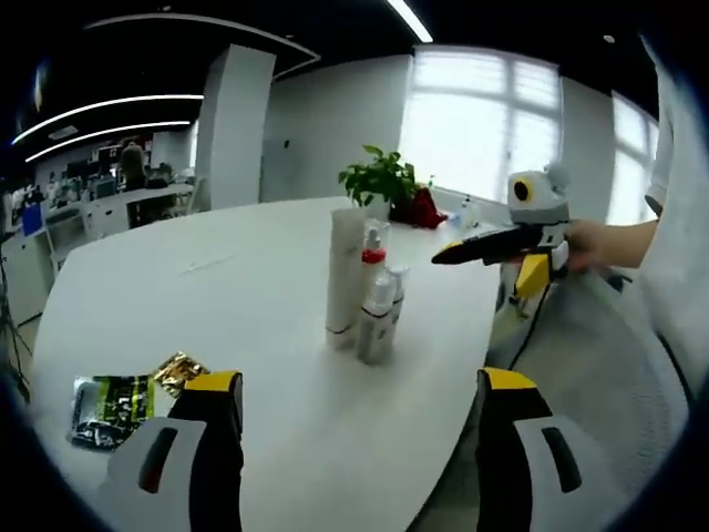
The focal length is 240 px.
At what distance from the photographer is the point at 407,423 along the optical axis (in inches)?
8.36

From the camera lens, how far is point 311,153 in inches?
118.63

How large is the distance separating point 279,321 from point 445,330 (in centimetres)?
27.8

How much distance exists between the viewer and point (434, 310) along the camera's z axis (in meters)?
0.437

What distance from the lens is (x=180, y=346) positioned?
24.7 cm

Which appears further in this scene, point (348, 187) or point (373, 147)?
point (348, 187)

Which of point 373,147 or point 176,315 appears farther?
point 373,147

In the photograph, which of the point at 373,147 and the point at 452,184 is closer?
the point at 373,147

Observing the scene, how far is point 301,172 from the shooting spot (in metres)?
3.183

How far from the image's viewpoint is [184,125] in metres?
3.842

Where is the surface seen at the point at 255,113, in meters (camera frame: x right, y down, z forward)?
(-1.347, -1.962, 2.344)

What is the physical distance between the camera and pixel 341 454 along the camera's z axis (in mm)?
172

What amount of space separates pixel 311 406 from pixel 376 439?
0.259 feet

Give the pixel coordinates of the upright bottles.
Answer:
[367,284]

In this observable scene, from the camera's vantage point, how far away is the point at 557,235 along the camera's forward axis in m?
0.180

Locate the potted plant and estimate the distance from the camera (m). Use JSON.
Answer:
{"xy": [382, 181], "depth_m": 0.986}

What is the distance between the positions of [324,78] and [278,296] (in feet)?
11.551

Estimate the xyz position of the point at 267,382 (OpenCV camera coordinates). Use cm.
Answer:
(-11.0, 13.8, 24.0)

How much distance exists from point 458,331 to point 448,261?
0.168 m
